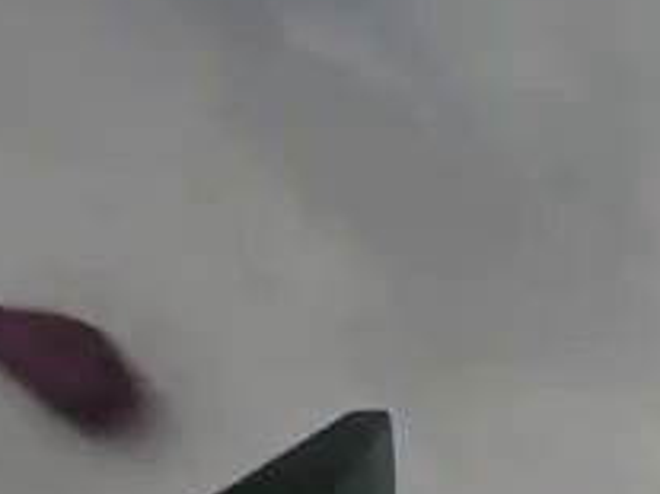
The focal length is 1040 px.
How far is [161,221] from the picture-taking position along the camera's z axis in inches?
12.17

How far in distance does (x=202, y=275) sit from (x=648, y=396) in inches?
4.97

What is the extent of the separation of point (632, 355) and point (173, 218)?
0.450 ft

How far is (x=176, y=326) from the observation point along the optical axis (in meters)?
0.287

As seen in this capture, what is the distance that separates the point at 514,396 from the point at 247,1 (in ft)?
0.561

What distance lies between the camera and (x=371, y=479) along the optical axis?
91 mm

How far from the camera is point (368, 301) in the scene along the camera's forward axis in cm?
27.4

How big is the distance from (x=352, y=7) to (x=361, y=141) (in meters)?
0.056

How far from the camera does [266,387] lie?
26.9 cm

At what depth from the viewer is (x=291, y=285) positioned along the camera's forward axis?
284mm

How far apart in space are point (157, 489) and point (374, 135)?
114 mm

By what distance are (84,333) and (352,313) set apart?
0.065m

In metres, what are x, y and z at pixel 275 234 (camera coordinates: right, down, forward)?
(-0.014, -0.003, 0.295)

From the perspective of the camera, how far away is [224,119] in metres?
0.324

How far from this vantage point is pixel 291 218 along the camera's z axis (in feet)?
0.971

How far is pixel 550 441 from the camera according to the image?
238 mm

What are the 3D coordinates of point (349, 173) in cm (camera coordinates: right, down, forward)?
(0.7, -2.1, 29.9)

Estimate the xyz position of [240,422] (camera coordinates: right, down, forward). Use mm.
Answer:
(-21, 44, 266)
